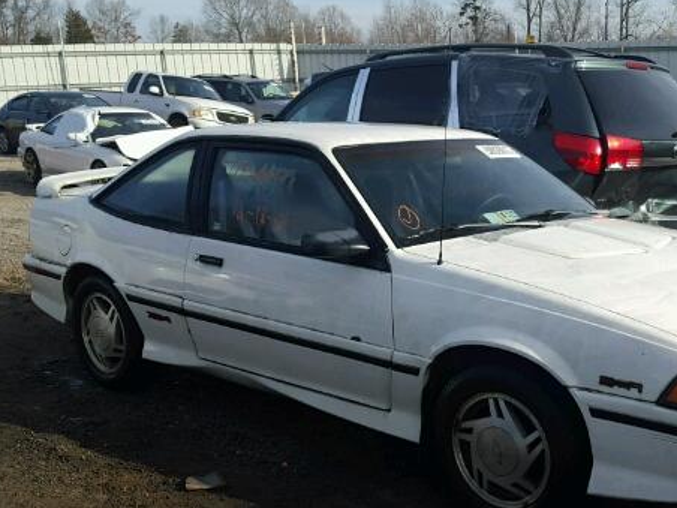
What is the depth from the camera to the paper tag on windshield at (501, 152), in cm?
506.1
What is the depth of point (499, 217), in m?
4.602
